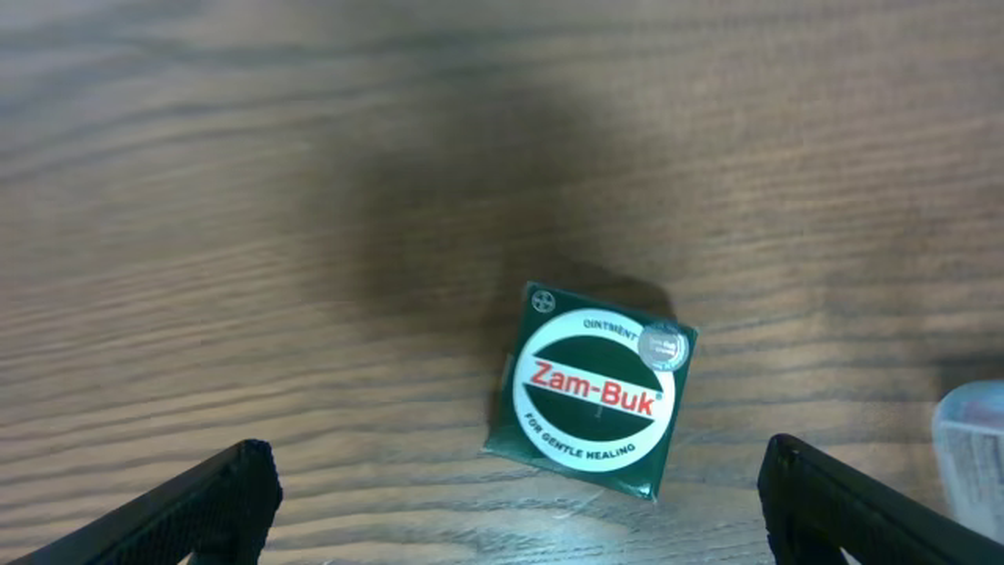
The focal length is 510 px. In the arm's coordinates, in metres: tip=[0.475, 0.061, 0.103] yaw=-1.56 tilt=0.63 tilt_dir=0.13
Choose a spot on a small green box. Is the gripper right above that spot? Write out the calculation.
Small green box: at (590, 394)
Spot straight below the gripper: (523, 421)
Offset right in the image ≈ 0.024 m
Offset up in the image ≈ 0.010 m
Image right, in the arm's axes = (cos(yaw), sin(yaw)) = (cos(-1.56), sin(-1.56)) = (0.011, -1.000)
Image up, in the arm's axes = (-sin(yaw), cos(yaw)) = (1.000, 0.011)
Move = offset right × image right + offset up × image up = 0.024 × (0.011, -1.000) + 0.010 × (1.000, 0.011) = (0.010, -0.024) m
Target = tip + move = (0.475, 0.061) + (0.010, -0.024) = (0.485, 0.037) m
Length of the move = √(0.010² + (-0.024)²) = 0.026 m
Lined up (within 0.02 m)? 0.026 ≥ 0.02, so no
